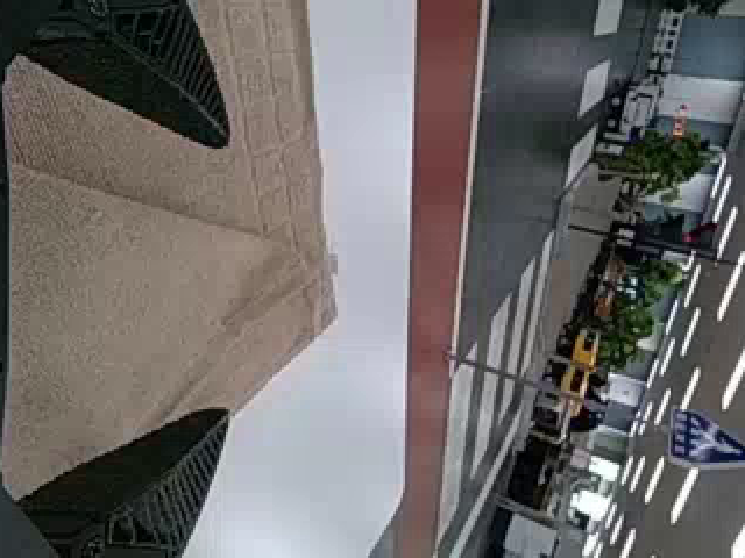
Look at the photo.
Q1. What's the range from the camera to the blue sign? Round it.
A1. 10 ft.

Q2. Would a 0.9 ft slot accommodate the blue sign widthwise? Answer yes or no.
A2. No.

